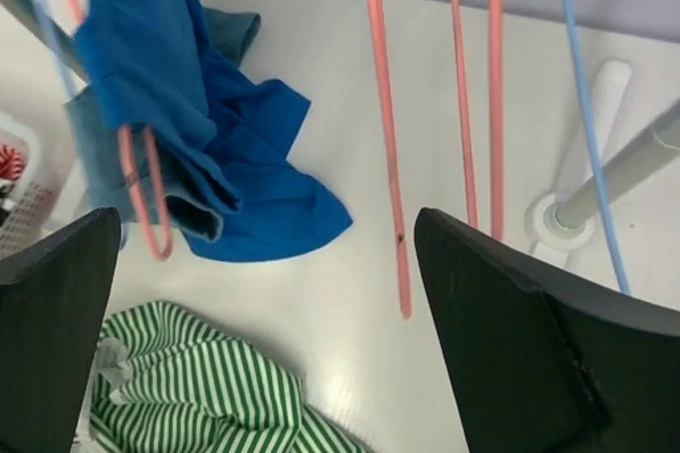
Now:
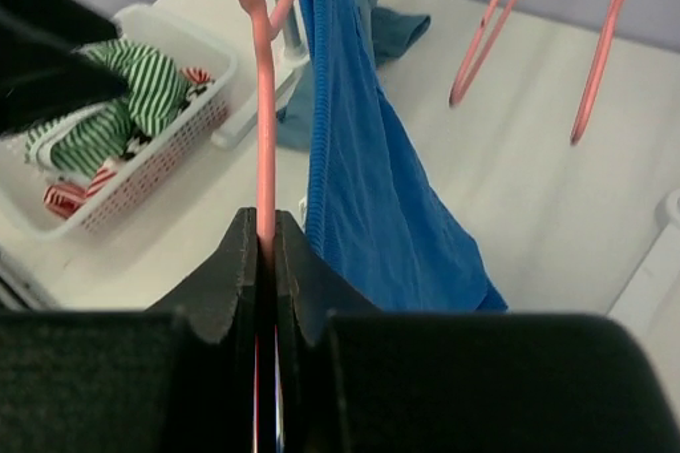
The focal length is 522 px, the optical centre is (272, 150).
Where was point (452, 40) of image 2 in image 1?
[289, 37]
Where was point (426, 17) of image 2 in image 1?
[255, 16]
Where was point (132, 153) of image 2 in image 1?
out of view
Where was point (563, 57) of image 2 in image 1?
[411, 41]
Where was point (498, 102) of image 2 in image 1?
[352, 114]
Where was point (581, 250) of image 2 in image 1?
hidden
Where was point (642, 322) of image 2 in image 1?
hidden
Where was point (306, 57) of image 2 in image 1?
hidden
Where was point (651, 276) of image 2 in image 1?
hidden
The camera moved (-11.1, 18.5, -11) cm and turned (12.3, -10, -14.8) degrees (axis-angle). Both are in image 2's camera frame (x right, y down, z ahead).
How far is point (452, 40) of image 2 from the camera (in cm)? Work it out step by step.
Match in image 1: (289, 37)
Lens distortion: small
Corrected for the turn = (289, 37) rotated by (-12.3, 10, 14.8) degrees = (394, 168)
Parallax in y = 168 − 40 = 128 px
Pixels from centre = 168 − 150 = 18 px
Depth = (focal length × move down − pixels from centre × move ahead) ÷ parallax = (522 × 18.5 − 18 × (-11)) ÷ 128 = (9657 − (-198)) ÷ 128 = 9855 ÷ 128 = 77.0 cm
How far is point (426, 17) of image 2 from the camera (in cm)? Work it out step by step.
Match in image 1: (255, 16)
Lens distortion: small
Corrected for the turn = (255, 16) rotated by (-12.3, 10, 14.8) degrees = (365, 141)
Parallax in y = 141 − 17 = 124 px
Pixels from centre = 141 − 150 = -9 px
Depth = (focal length × move down − pixels from centre × move ahead) ÷ parallax = (522 × 18.5 − (-9) × (-11)) ÷ 124 = (9657 − 99) ÷ 124 = 9558 ÷ 124 = 77.1 cm
